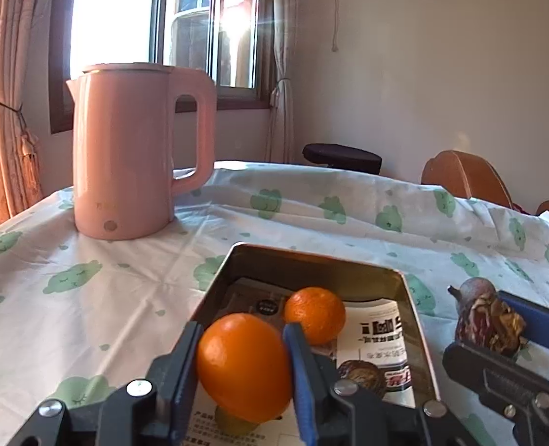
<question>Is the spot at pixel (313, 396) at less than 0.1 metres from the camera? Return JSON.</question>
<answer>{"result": true}</answer>
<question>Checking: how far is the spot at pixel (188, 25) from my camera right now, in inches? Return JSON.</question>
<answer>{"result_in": 56.0}</answer>
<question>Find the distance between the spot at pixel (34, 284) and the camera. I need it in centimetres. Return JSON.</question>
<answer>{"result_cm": 22.8}</answer>
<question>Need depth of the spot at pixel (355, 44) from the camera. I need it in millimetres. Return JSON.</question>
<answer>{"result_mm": 2180}</answer>
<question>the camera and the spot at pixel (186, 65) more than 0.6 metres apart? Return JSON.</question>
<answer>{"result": true}</answer>
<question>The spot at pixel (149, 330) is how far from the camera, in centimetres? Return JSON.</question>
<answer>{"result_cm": 20.6}</answer>
